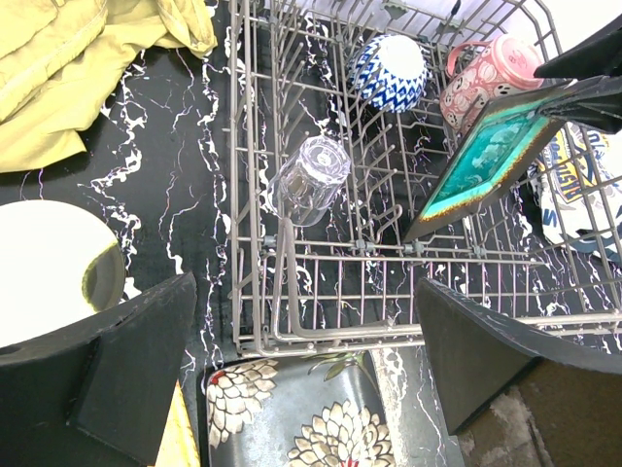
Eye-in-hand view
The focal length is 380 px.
Along the approach vector, what's the offset from the TCP to the cream round plate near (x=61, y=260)? approx. 138 millimeters
To grab the dish rack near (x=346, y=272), do I steer left or right? right
Left/right offset of the blue-and-white bowl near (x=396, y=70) with respect to the end effector? right 110 millimeters
how far do I still have to push forward to be even with the dish rack approx. 199 millimeters
What's the approach distance from the fingertips to the blue-and-white bowl? approx. 411 millimeters
how far sideways is the cream round plate from the tool tip left 245 millimeters
